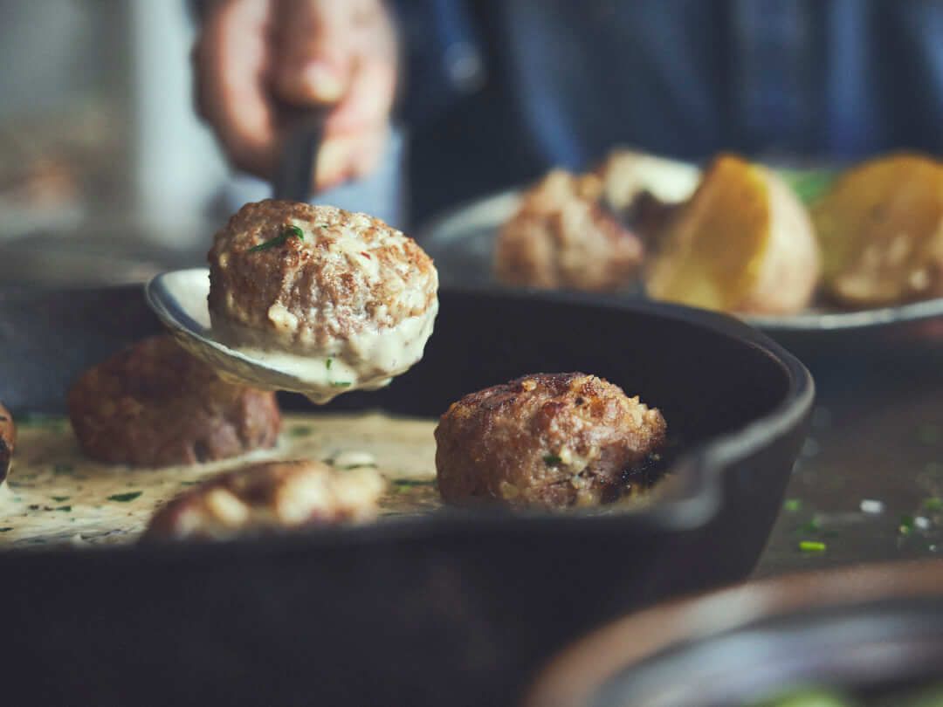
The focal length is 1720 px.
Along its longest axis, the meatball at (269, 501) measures 1.6 in.
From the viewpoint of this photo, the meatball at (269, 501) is 11.8 in away.
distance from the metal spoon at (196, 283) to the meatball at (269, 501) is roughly 4.7 in
